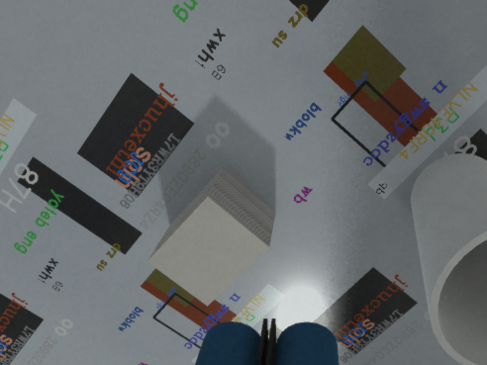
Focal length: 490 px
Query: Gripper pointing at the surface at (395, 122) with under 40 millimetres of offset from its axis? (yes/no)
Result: no
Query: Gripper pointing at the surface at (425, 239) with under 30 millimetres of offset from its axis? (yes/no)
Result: no
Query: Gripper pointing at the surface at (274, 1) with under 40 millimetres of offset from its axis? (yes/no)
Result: no
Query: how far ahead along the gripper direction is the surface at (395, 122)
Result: About 16.5 centimetres along the axis.
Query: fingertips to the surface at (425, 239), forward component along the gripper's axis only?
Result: Still 10.0 centimetres.
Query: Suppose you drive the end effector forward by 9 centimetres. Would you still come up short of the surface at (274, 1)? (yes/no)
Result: yes
